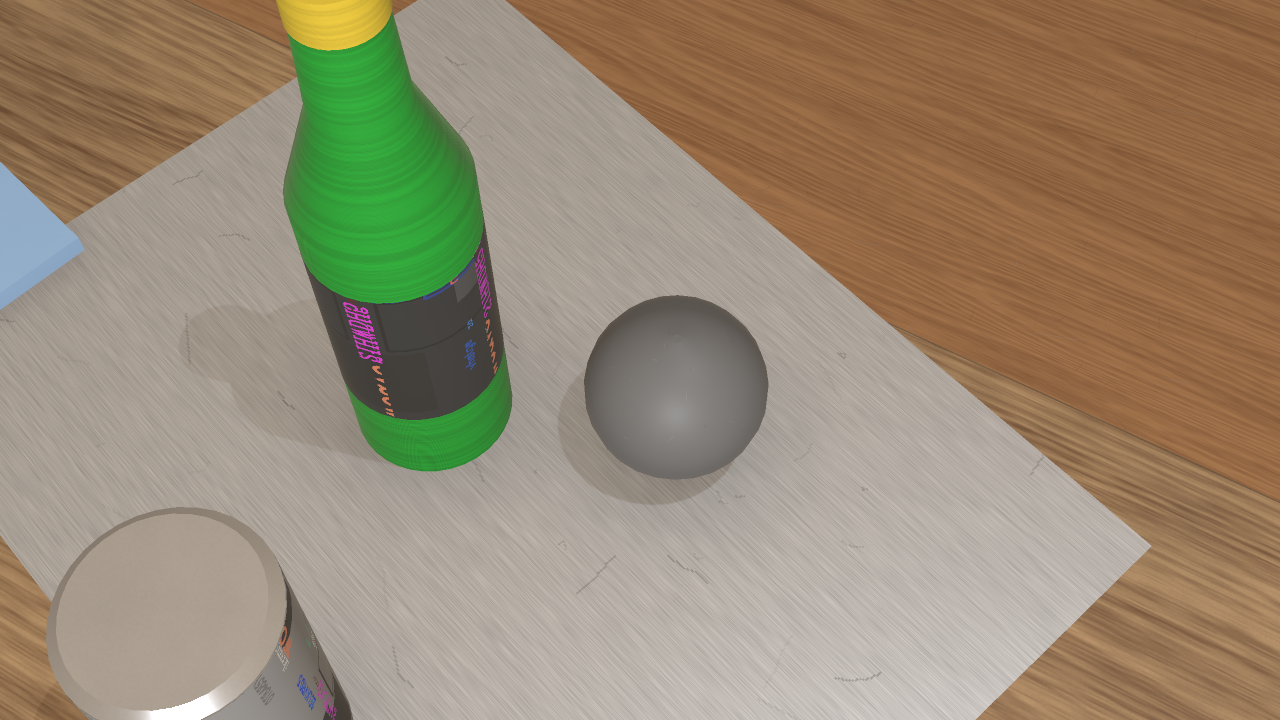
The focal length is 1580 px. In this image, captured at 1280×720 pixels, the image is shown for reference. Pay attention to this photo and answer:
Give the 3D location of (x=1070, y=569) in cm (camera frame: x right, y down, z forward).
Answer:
(15.5, 7.6, 56.8)

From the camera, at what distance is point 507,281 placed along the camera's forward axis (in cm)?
63.6

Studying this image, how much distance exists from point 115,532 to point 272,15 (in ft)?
5.34

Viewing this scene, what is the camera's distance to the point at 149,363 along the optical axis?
61.8 centimetres

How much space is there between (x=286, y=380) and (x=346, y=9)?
23.8cm

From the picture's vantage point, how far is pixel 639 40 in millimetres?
1941

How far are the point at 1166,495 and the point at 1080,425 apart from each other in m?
0.04

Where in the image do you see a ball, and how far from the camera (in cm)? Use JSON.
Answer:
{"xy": [676, 387], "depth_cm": 53.7}

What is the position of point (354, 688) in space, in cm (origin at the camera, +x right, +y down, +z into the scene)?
(-9.9, 11.4, 54.8)

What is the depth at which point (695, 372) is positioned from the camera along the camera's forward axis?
1.767 feet

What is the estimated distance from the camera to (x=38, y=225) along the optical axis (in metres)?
0.64

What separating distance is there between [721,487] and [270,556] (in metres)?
0.20

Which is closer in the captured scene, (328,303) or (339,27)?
(339,27)

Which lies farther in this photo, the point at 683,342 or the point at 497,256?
the point at 497,256

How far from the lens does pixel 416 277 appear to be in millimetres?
485

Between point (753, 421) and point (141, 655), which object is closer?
point (141, 655)

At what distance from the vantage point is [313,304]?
2.071 ft

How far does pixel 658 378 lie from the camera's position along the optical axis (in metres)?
0.54
